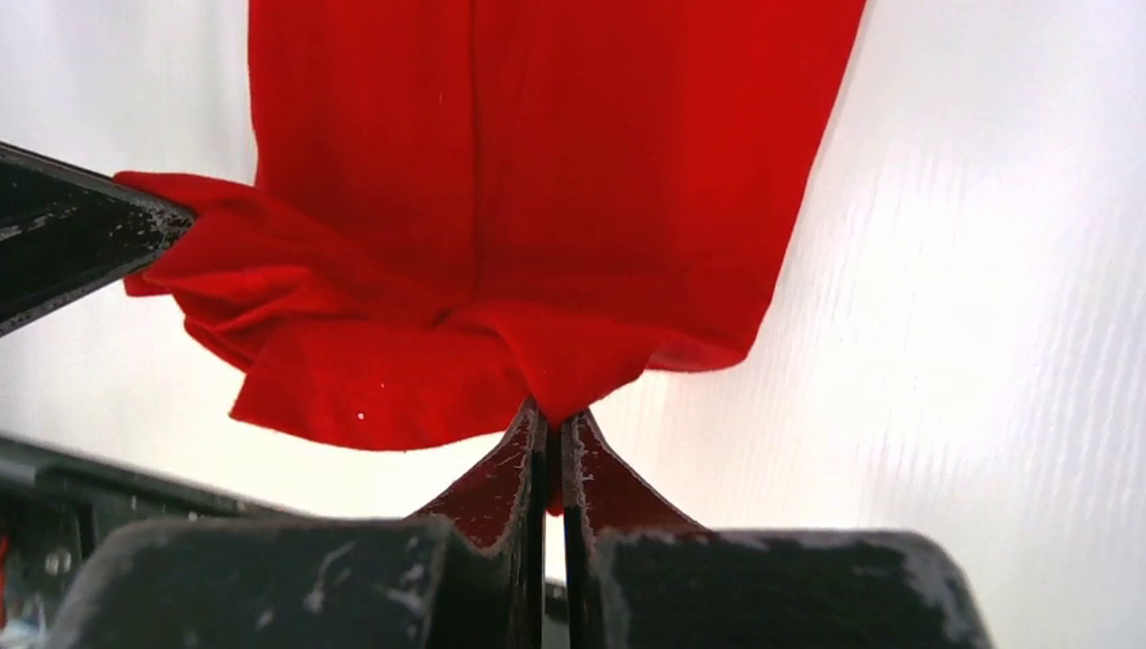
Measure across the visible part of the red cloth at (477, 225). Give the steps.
Physical span ≈ 20.5 cm
Opposite edges: (195, 225), (792, 225)
Span in the image = 792 - 195 = 597 px
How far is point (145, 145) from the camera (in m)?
0.294
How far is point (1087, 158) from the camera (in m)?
0.187
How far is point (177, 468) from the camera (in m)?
0.334
